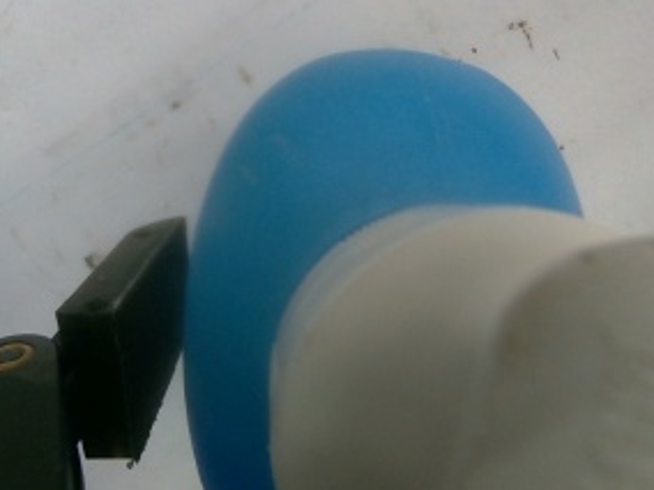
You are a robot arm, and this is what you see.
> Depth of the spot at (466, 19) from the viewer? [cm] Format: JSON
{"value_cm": 21.8}
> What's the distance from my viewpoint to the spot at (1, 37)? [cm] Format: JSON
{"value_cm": 19.2}
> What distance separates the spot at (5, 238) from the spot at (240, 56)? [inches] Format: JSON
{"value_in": 4.9}
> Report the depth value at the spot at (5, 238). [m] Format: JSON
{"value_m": 0.201}
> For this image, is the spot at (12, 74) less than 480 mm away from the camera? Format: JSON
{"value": true}
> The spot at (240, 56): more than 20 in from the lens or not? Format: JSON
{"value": false}
